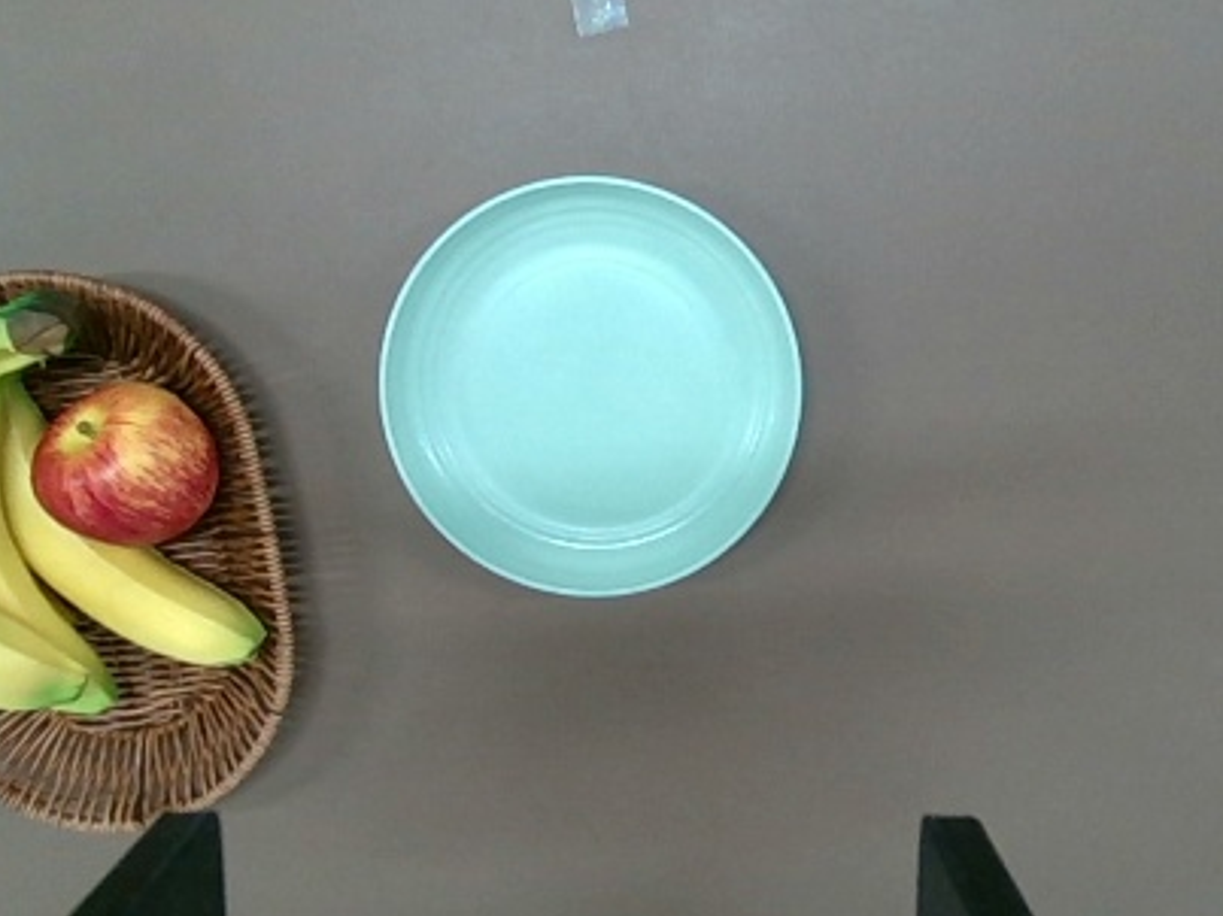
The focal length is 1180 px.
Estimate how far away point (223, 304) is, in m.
0.577
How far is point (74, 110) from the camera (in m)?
0.566
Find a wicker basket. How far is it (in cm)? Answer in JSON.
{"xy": [192, 729], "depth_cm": 59.8}
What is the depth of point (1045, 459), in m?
0.569
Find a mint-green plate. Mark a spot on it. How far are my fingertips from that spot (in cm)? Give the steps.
Where the fingertips would meet: pixel (576, 840), depth ~ 16.4 cm
Mint-green plate: pixel (590, 383), depth ~ 56.9 cm
Forward = object depth - fingertip depth = 56.9 - 16.4 = 40.5 cm
Right of the fingertips ~ -1.8 cm
Down from the fingertips ~ -6.8 cm
Straight-line distance = sqrt(forward**2 + right**2 + down**2) = sqrt(40.5**2 + (-1.8)**2 + (-6.8)**2) = 41.1 cm
